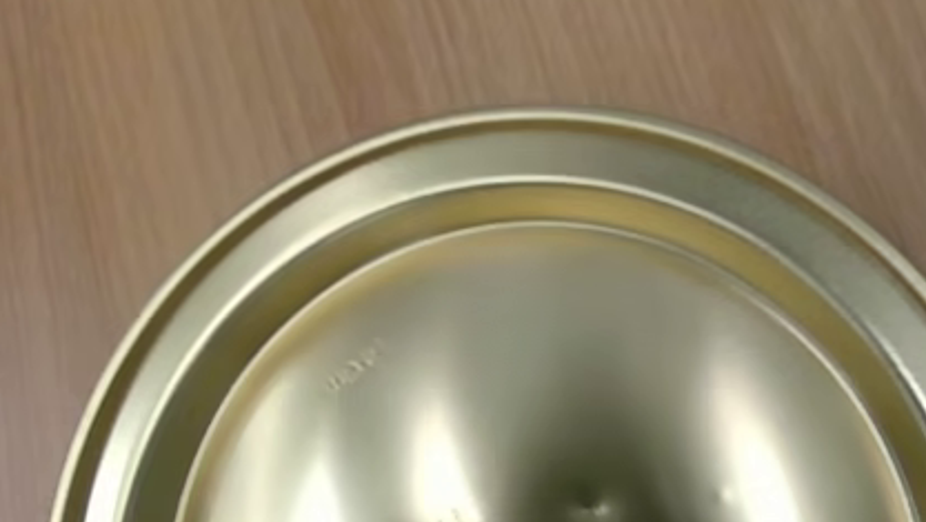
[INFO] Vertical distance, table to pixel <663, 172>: 7.3 cm
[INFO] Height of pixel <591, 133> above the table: 7.5 cm
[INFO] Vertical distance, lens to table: 21.4 cm
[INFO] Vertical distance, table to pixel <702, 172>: 7.3 cm
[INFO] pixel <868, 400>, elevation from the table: 6.5 cm
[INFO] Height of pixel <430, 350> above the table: 6.7 cm
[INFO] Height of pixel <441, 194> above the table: 7.4 cm
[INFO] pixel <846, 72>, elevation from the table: 0.0 cm
